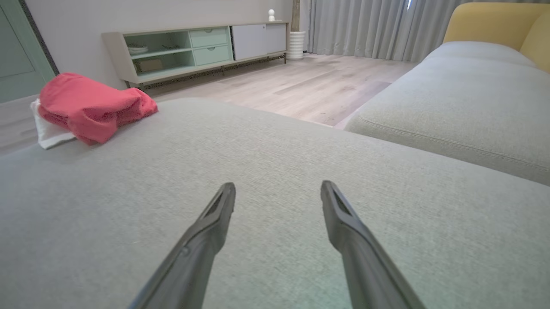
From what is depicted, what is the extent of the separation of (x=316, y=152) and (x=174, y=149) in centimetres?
19.8

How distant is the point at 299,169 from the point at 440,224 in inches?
5.45

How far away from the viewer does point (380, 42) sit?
2940 mm

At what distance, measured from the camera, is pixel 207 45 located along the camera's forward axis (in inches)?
77.25

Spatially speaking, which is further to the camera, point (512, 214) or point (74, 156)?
point (74, 156)

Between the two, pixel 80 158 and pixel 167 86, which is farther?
pixel 167 86

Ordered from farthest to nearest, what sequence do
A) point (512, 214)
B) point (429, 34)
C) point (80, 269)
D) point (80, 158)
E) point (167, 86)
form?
point (429, 34) → point (167, 86) → point (80, 158) → point (512, 214) → point (80, 269)

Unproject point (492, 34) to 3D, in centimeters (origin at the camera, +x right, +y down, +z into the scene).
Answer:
(185.6, -117.7, 168.9)

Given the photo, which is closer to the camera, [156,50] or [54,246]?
[54,246]

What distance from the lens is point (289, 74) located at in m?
2.354

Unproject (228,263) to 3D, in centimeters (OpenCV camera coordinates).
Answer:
(-3.4, 6.7, 15.5)

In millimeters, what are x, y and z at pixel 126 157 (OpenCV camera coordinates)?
(-204, -19, 287)

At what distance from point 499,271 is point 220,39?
2424mm

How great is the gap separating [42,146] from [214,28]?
2065 mm

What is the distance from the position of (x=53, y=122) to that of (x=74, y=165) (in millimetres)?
125

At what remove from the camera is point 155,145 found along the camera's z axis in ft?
1.018

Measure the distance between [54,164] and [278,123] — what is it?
0.343m

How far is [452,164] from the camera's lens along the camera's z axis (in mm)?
258

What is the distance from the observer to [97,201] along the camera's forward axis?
0.723 ft

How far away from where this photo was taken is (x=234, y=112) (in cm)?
43.3

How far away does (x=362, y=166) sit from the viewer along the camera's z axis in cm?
24.6

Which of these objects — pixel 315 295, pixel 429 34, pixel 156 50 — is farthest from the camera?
pixel 429 34

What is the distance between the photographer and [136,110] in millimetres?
389
